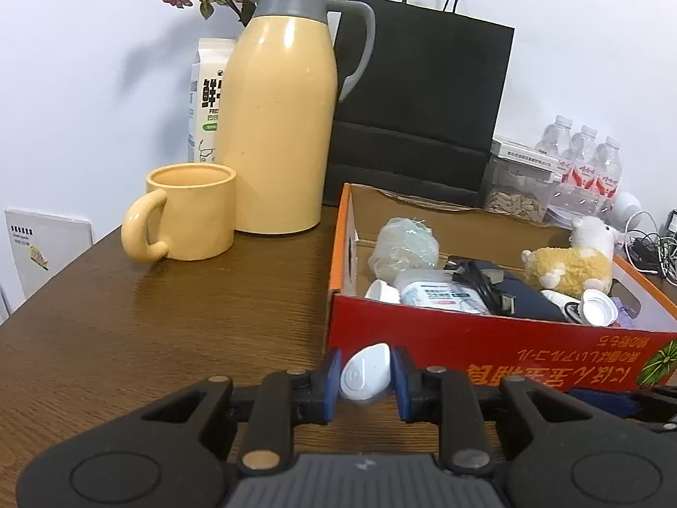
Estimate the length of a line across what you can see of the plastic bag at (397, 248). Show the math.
Real span ≈ 6.3 cm
Edges: (368, 260), (433, 235)
Apparent span = √((433 − 368)² + (260 − 235)²) = 70 px
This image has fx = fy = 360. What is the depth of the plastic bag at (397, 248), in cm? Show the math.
Depth = focal length × real span ÷ apparent span = 360 × 6.3 ÷ 70 = 32.4 cm
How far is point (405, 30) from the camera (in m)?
0.431
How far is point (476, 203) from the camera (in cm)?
52.8
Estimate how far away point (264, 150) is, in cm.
35.6
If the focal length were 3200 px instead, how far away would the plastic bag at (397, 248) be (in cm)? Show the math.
Depth = focal length × real span ÷ apparent span = 3200 × 6.3 ÷ 70 = 288.0 cm
